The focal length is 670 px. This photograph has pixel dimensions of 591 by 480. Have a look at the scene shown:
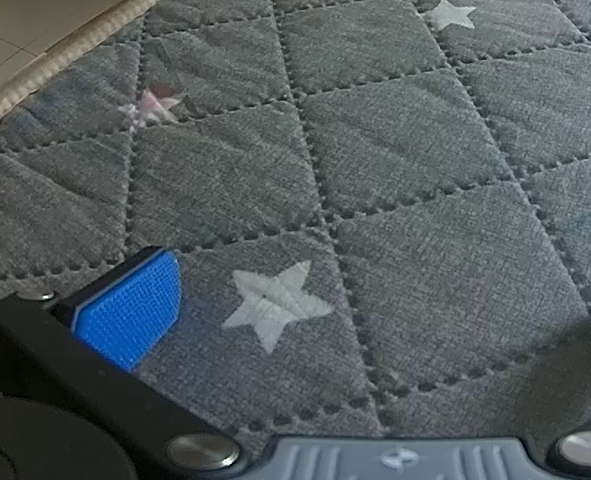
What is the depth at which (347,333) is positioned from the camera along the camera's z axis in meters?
0.16

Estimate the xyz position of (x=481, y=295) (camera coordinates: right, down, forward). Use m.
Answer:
(0.047, 0.015, 0.165)

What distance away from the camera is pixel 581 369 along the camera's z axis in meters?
0.15

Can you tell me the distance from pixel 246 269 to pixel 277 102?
0.07m

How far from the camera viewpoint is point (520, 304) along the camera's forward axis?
0.16m

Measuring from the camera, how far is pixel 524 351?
153 mm

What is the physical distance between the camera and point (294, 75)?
0.24m

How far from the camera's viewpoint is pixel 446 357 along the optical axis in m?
0.16

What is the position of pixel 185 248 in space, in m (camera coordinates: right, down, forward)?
(-0.031, 0.003, 0.187)

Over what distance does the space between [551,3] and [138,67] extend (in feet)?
0.56

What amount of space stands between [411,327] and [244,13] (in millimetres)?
165

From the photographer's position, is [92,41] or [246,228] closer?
[246,228]

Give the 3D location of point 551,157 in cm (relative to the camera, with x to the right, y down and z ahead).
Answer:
(7.7, -2.4, 19.1)

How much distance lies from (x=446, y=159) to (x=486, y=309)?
5.5 cm

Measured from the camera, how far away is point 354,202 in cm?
19.3

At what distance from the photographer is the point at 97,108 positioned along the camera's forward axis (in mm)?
232

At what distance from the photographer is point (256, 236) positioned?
0.613 ft

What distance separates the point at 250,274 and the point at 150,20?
0.14m

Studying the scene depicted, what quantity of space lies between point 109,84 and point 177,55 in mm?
30

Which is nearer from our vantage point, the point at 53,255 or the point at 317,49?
the point at 53,255
